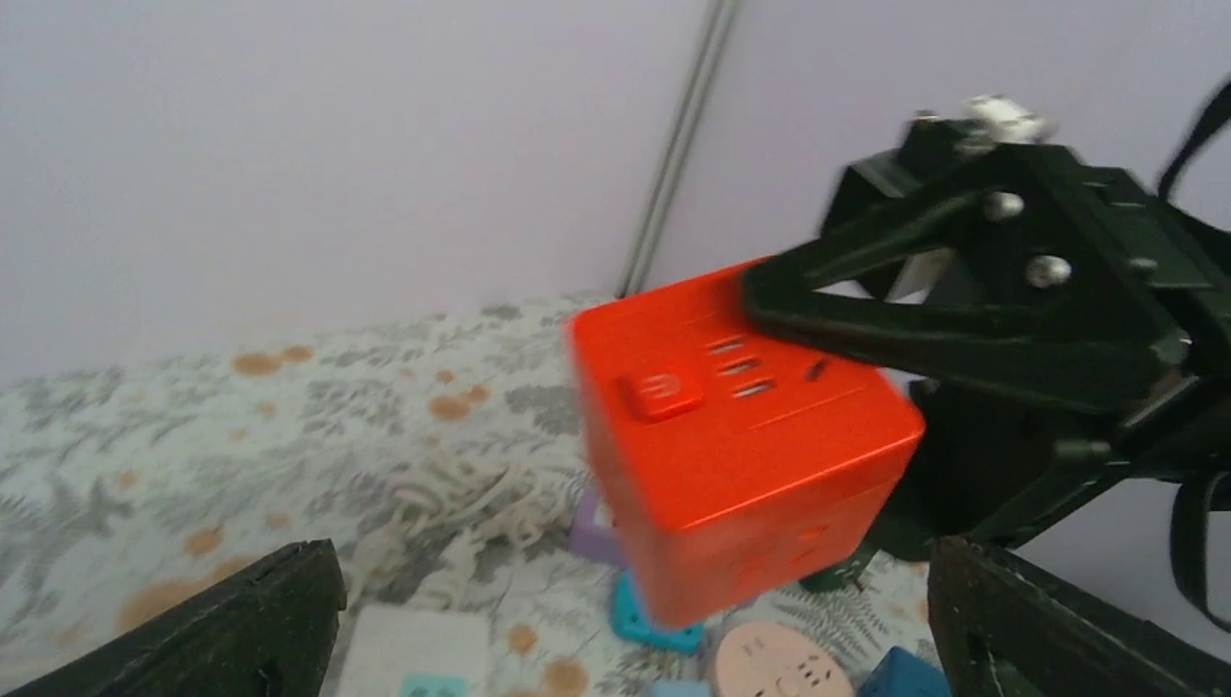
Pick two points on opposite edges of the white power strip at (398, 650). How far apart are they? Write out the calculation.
Physical span ≈ 7.7 cm
Edges: (349, 650), (487, 650)
Span in pixels = 487 - 349 = 138 px
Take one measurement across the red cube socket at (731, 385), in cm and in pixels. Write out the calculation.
Physical span ≈ 7.7 cm
Edges: (687, 281), (810, 572)
Span in pixels = √((810 - 687)² + (572 - 281)²) = 316 px
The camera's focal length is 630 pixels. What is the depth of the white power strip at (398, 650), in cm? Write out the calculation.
Distance = focal length × physical span / span in pixels = 630 × 7.7 / 138 = 35.2 cm
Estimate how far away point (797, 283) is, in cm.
13.9
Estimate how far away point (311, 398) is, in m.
0.56
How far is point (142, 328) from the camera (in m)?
0.53
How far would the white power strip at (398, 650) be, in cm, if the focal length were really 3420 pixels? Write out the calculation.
Distance = focal length × physical span / span in pixels = 3420 × 7.7 / 138 = 190.8 cm
